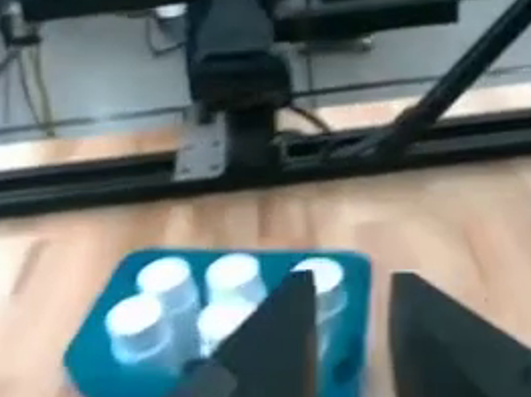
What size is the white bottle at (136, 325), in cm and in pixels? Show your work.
True size ≈ 4.4 cm
Edge pixels: (131, 296), (145, 366)
Apparent size = √((145 - 131)² + (366 - 296)²) = 71 px
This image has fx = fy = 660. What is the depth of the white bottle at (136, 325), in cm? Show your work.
Distance = focal length × true size / apparent size = 660 × 4.4 / 71 = 40.9 cm
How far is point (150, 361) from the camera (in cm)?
40.6
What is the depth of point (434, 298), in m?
0.094
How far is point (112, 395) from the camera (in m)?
0.408
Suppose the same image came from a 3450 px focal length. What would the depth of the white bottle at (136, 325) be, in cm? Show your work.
Distance = focal length × true size / apparent size = 3450 × 4.4 / 71 = 213.8 cm
